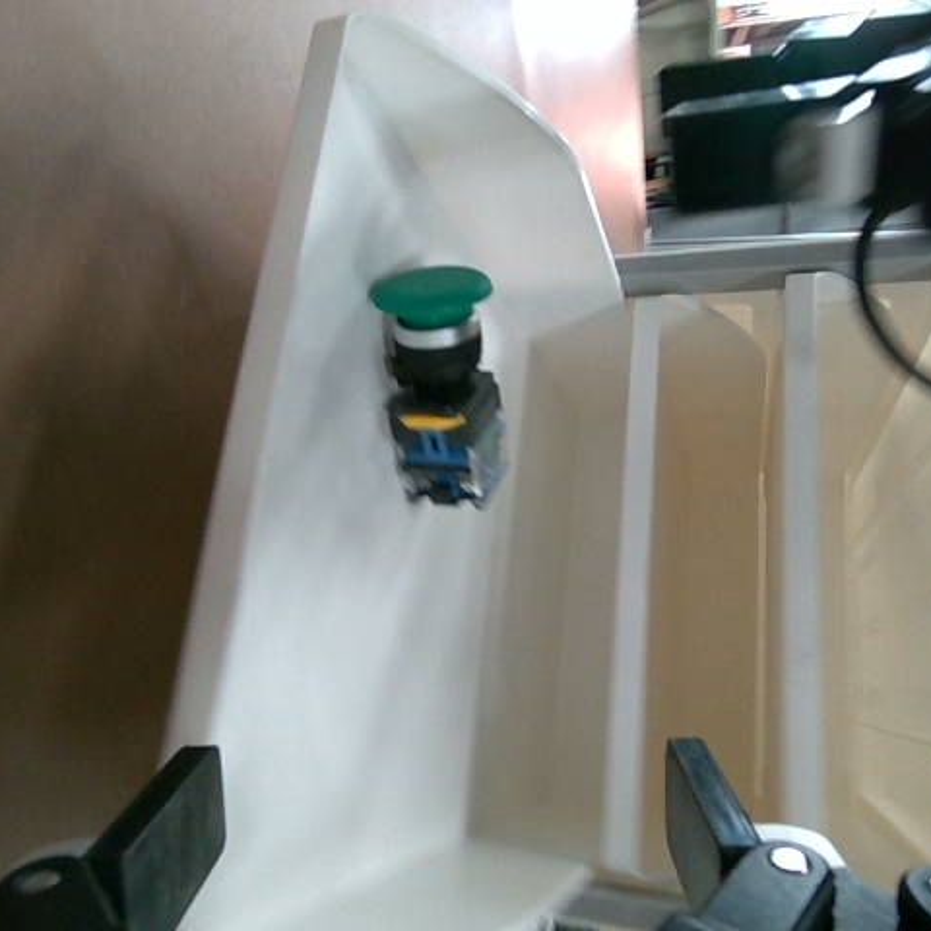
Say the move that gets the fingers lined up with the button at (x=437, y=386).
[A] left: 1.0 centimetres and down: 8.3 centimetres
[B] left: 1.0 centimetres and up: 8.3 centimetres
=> B
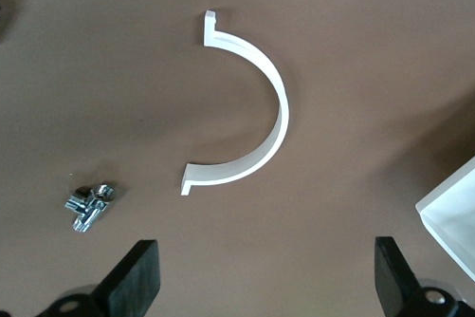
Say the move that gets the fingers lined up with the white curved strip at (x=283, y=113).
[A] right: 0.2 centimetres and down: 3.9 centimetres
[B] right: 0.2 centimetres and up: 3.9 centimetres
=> B
